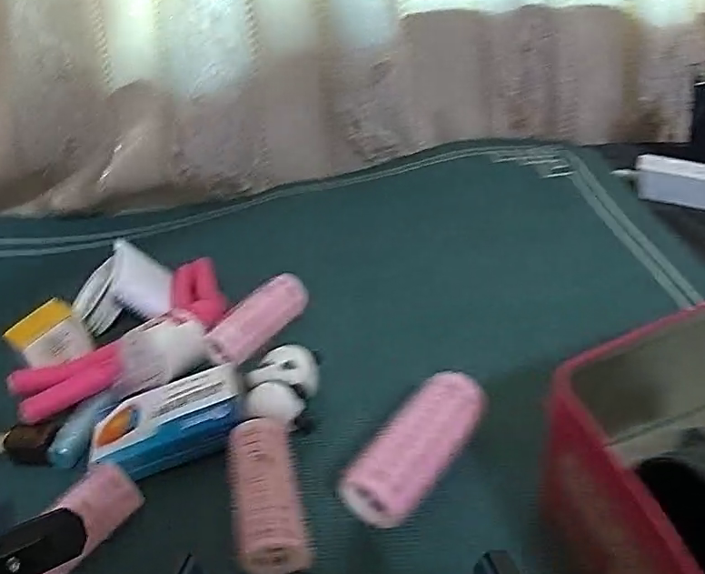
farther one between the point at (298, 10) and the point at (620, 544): point at (298, 10)
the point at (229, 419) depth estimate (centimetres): 25
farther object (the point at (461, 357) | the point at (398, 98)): point at (398, 98)
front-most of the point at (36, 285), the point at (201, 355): point at (201, 355)
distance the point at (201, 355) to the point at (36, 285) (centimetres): 33
